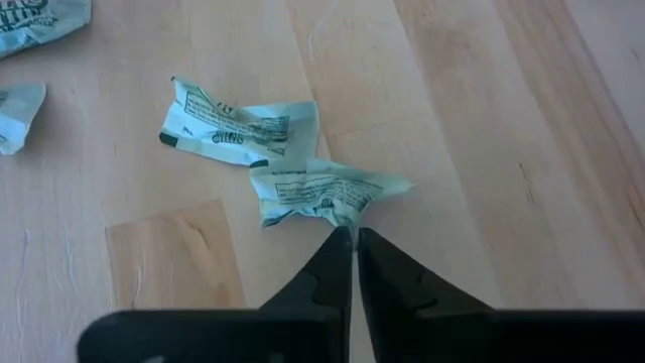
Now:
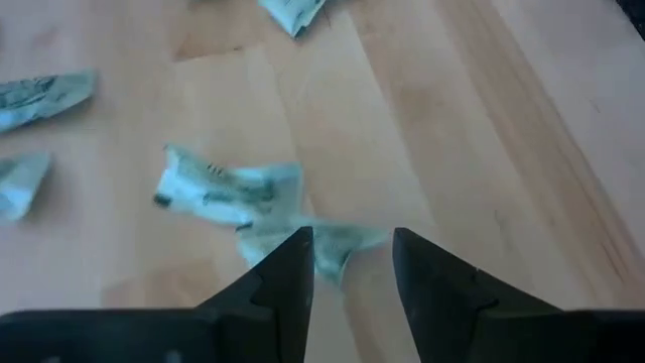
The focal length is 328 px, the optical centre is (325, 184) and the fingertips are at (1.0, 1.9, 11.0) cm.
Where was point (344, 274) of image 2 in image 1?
[362, 219]
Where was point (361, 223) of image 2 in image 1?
[380, 169]
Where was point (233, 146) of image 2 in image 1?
[243, 84]
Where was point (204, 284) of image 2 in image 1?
[214, 225]
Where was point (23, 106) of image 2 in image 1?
[13, 30]
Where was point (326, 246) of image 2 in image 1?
[343, 193]
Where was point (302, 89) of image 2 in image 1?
[319, 25]
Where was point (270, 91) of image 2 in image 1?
[283, 26]
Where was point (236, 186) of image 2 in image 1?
[248, 125]
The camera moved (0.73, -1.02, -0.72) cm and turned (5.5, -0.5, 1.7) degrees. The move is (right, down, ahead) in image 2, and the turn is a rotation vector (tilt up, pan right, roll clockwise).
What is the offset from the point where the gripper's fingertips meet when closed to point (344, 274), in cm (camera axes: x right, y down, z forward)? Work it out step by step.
Same point in image 1: (362, 219)
Lens distortion: small
Without the rotation = (362, 219) rotated by (-5.5, 0.5, -1.7) degrees = (367, 250)
Disparity in y = 250 - 274 = -24 px
Pixels from centre = 250 - 184 = 66 px
Depth = (focal length * move down - pixels from centre * move ahead) / disparity = (328 * (-1.02) - 66 * (-0.72)) / (-24) = (-334.56 - (-47.52)) / (-24) = -287.04 / (-24) = 12.0 cm
Right of the camera = (x - centre x) * depth / focal length = (344 - 325) * 12.0 / 328 = 0.7 cm
Down from the camera = (y - centre y) * depth / focal length = (274 - 184) * 12.0 / 328 = 3.3 cm
From the fingertips = (right, down, depth) - fingertips = (0.7, 3.3, 12.0) - (1.0, 1.9, 11.0) = (-0.3, 1.4, 1.0) cm
Is that point where the fingertips would close? maybe
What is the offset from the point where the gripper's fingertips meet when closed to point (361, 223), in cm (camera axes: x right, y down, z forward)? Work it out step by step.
Same point in image 1: (380, 169)
Lens distortion: small
Without the rotation = (380, 169) rotated by (-5.5, 0.5, -1.7) degrees = (383, 199)
Disparity in y = 199 - 223 = -24 px
Pixels from centre = 199 - 184 = 15 px
Depth = (focal length * move down - pixels from centre * move ahead) / disparity = (328 * (-1.02) - 15 * (-0.72)) / (-24) = (-334.56 - (-10.8)) / (-24) = -323.76 / (-24) = 13.5 cm
Right of the camera = (x - centre x) * depth / focal length = (361 - 325) * 13.5 / 328 = 1.5 cm
Down from the camera = (y - centre y) * depth / focal length = (223 - 184) * 13.5 / 328 = 1.6 cm
From the fingertips = (right, down, depth) - fingertips = (1.5, 1.6, 13.5) - (1.0, 1.9, 11.0) = (0.5, -0.3, 2.5) cm
Is that point where the fingertips would close? no
